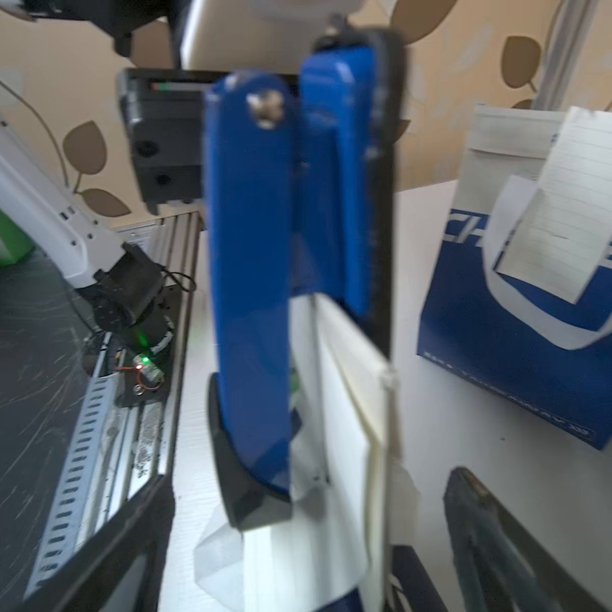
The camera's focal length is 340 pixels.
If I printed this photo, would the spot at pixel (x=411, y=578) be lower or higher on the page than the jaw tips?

lower

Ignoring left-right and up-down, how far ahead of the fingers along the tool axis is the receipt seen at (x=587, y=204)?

23.1 centimetres

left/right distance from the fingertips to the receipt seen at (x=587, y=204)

23.8 centimetres to the right

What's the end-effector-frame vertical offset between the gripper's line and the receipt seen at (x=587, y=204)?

2.6 centimetres up

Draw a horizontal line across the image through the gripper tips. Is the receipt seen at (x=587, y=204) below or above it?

above

